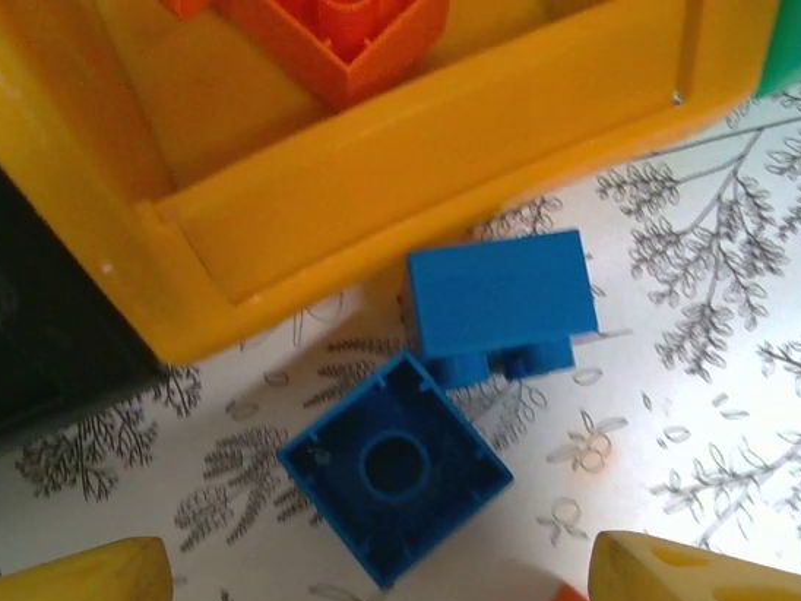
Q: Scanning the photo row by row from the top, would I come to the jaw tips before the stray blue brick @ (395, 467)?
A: No.
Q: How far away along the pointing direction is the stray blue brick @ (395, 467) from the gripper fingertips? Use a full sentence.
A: Depth-wise, along the approach, the stray blue brick @ (395, 467) lies in front of the fingers by 2 cm.
